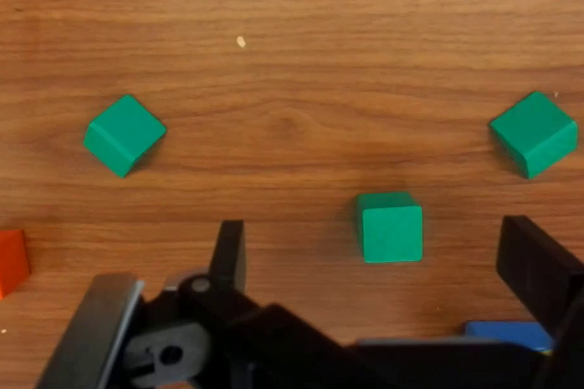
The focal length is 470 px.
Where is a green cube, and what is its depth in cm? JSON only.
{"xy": [124, 130], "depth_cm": 25.0}
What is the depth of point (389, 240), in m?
0.246
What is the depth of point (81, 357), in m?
0.086
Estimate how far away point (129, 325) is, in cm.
9.9
